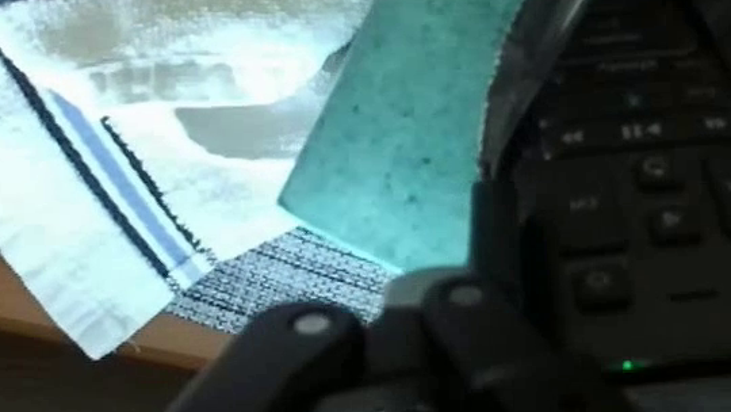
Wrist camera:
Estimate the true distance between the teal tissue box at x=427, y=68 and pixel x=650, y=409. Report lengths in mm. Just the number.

74

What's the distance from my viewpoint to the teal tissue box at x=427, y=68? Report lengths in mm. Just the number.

176

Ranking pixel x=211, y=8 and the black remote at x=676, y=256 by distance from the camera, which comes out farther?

pixel x=211, y=8

